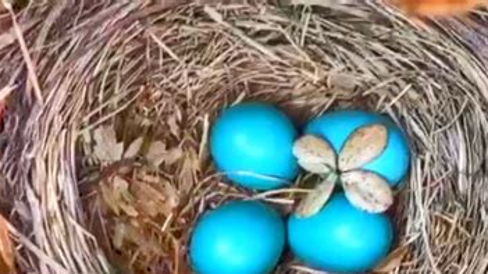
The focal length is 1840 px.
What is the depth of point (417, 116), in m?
0.523
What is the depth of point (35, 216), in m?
0.486
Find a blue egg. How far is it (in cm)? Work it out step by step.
Pixel: (362, 118)
Edge pixels: (320, 116), (409, 163)
Span in the image = √((409 − 320)² + (163 − 116)²) = 101 px
Real span ≈ 2.8 cm
Distance from the camera = focal length × real span / span in the image = 1840 × 2.8 / 101 = 51.0 cm
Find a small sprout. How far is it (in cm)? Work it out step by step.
Pixel: (345, 170)
Edge pixels: (301, 166), (385, 180)
Span in the image = √((385 − 301)² + (180 − 166)²) = 85 px
Real span ≈ 2.3 cm
Distance from the camera = focal length × real span / span in the image = 1840 × 2.3 / 85 = 49.8 cm
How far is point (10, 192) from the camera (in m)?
0.486
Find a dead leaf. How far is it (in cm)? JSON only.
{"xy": [4, 241], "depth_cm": 46.0}
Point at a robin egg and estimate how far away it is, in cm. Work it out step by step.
Pixel: (341, 238)
Edge pixels: (288, 237), (391, 239)
Span in the image = √((391 − 288)² + (239 − 237)²) = 103 px
Real span ≈ 2.8 cm
Distance from the camera = focal length × real span / span in the image = 1840 × 2.8 / 103 = 50.0 cm
